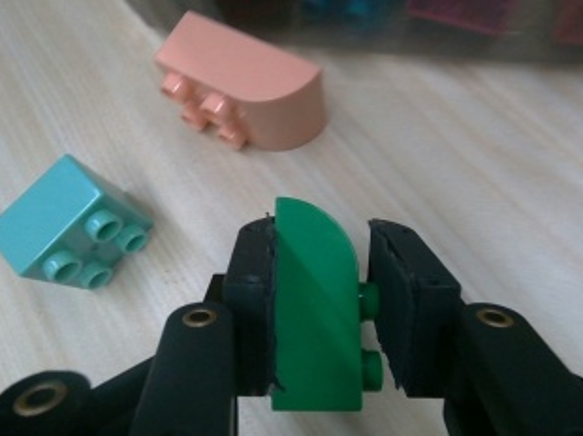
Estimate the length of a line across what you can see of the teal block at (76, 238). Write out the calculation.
Real size: about 3.5 cm
Edge pixels: (28, 191), (112, 274)
Apparent size = sqrt((112 - 28)^2 + (274 - 191)^2) = 118 px
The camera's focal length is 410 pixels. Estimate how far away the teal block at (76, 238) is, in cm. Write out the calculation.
Distance from the camera = focal length * real size / apparent size = 410 * 3.5 / 118 = 12.2 cm
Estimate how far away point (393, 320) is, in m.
0.083
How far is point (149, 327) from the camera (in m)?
0.131
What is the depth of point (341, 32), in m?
0.143
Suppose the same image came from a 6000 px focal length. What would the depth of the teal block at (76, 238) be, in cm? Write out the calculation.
Distance from the camera = focal length * real size / apparent size = 6000 * 3.5 / 118 = 178.0 cm
